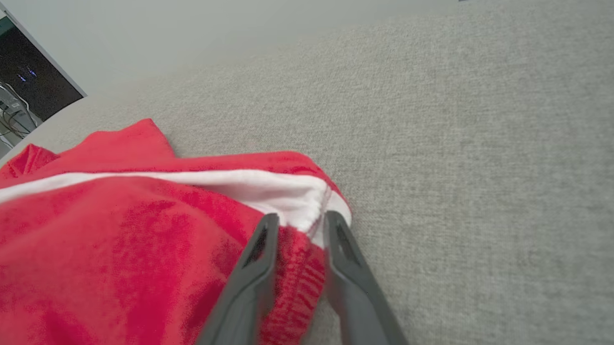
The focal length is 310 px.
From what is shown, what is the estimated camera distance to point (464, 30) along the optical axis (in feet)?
0.644

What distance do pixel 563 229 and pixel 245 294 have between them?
0.096 metres

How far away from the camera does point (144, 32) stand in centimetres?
66.7

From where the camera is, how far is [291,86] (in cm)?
21.5

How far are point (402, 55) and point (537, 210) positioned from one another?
0.131 metres

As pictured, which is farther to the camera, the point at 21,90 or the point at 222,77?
the point at 21,90

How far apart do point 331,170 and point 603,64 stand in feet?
0.417

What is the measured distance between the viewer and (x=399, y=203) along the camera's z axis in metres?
0.118

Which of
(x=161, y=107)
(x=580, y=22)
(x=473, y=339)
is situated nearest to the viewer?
(x=473, y=339)

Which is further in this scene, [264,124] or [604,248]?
[264,124]

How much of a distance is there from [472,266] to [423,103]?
0.288 ft

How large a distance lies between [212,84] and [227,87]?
0.028 metres

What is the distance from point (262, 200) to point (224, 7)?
0.571m

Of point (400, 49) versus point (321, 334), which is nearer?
point (321, 334)

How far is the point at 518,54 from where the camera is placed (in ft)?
0.528

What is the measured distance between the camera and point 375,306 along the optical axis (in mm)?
66

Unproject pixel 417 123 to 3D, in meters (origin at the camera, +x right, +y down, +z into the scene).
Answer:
(0.051, -0.023, 0.146)

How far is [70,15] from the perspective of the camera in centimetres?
68.3

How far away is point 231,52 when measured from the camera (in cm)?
64.3

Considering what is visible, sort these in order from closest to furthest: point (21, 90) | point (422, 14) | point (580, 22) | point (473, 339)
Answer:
point (473, 339) → point (580, 22) → point (422, 14) → point (21, 90)

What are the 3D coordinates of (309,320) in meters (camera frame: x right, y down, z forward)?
(0.001, 0.048, 0.096)

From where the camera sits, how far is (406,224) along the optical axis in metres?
0.111

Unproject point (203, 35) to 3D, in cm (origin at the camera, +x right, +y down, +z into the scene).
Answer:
(-21.1, -27.8, 63.6)
